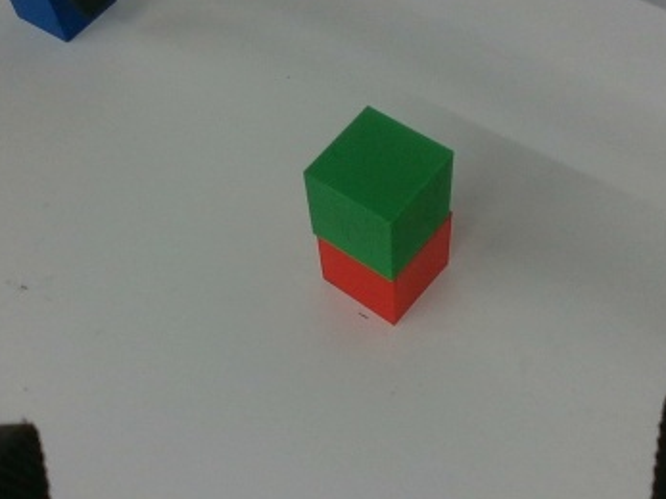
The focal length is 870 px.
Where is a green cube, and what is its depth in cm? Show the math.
Position in the image: (379, 179)
Edges: (320, 153), (438, 226)
Apparent size = sqrt((438 - 320)**2 + (226 - 153)**2) = 139 px
Physical size ~ 6.8 cm
Depth = focal length * physical size / apparent size = 870 * 6.8 / 139 = 42.6 cm
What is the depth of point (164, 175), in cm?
51.1
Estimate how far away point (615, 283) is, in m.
0.46
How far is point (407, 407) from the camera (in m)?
0.43
